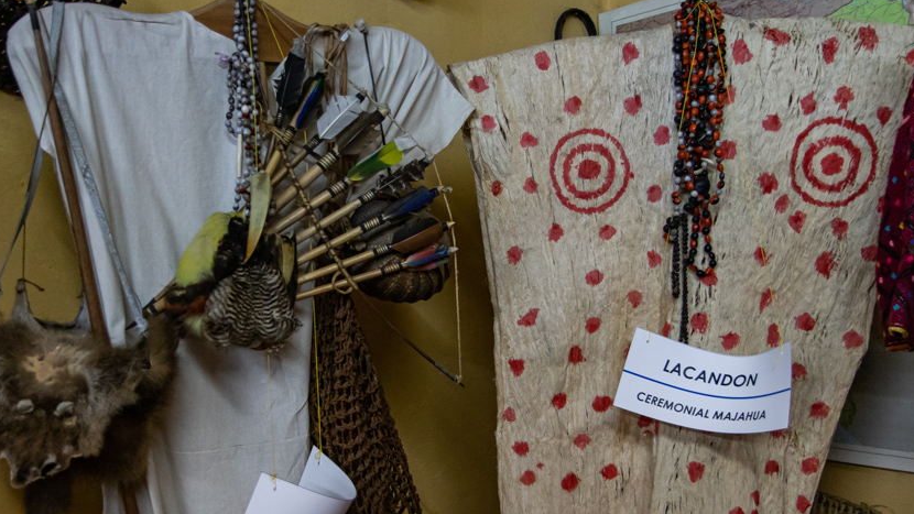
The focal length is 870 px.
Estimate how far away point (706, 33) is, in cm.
132.8
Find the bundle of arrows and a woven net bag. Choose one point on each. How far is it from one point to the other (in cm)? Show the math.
Bundle of arrows: pixel (306, 216), depth ≈ 123.7 cm
Woven net bag: pixel (370, 463), depth ≈ 134.3 cm
Gap in the image plane ≈ 37.7 cm
Depth gap = 134.3 - 123.7 = 10.6 cm
Distance = √(gap in the image plane² + depth gap²) = √(37.7² + 10.6²) = 39.2 cm
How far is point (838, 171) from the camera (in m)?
1.338
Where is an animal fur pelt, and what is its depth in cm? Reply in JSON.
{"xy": [56, 425], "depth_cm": 107.0}
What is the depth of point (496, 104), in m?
1.369
